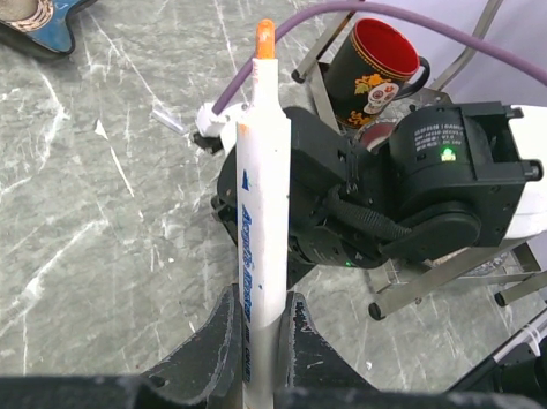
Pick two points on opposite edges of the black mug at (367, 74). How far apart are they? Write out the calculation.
Real span ≈ 13.6 cm
Endpoints: (332, 108), (406, 39)
Apparent span = √((406 - 332)² + (108 - 39)²) = 101 px
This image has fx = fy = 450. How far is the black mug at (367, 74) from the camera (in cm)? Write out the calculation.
Depth = focal length × real span / apparent span = 450 × 13.6 / 101 = 60.6 cm
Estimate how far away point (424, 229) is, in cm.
24.5
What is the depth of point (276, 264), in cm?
11.3
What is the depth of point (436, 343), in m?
0.575
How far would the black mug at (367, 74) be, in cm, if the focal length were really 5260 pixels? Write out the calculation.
Depth = focal length × real span / apparent span = 5260 × 13.6 / 101 = 708.3 cm
